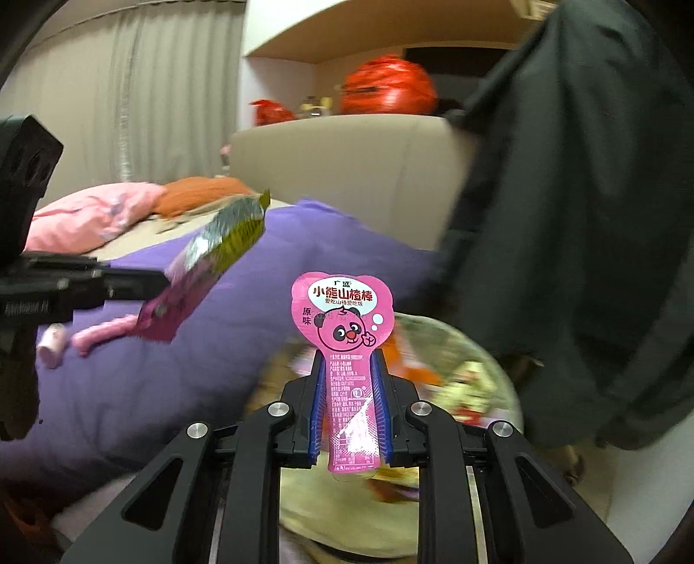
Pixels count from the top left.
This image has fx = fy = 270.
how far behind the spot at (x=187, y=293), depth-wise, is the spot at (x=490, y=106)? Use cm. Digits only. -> 21.4
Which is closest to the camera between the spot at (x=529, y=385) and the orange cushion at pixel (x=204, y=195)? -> spot at (x=529, y=385)
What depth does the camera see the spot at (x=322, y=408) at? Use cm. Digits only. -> 8.7
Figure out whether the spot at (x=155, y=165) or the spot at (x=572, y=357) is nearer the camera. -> spot at (x=572, y=357)
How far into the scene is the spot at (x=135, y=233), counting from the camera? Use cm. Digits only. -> 72.9
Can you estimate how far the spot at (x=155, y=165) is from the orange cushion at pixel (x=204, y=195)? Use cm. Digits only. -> 140.5
